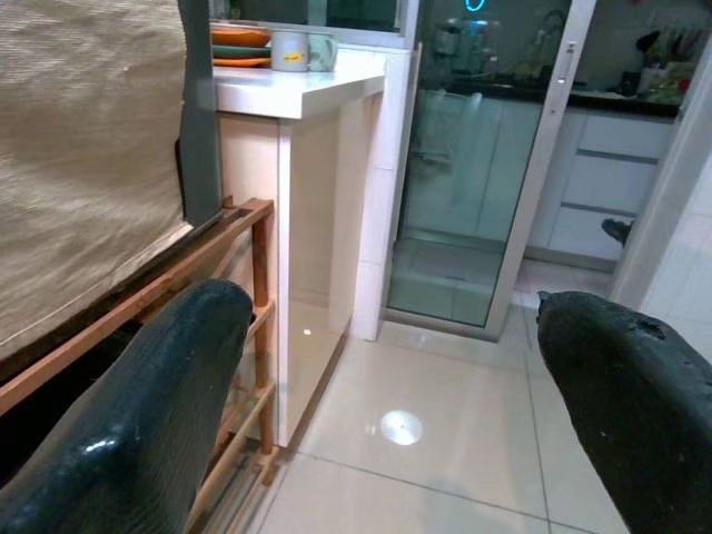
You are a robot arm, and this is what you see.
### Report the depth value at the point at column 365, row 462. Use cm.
The camera is 101.9 cm from the point at column 365, row 462.

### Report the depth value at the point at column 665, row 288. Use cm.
The camera is 113.1 cm from the point at column 665, row 288.

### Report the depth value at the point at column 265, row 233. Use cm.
The camera is 70.5 cm from the point at column 265, row 233.

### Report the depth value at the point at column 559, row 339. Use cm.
The camera is 9.1 cm from the point at column 559, row 339.

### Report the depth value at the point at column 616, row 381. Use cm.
The camera is 7.6 cm from the point at column 616, row 381.

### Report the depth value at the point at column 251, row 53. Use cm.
The camera is 96.7 cm from the point at column 251, row 53.

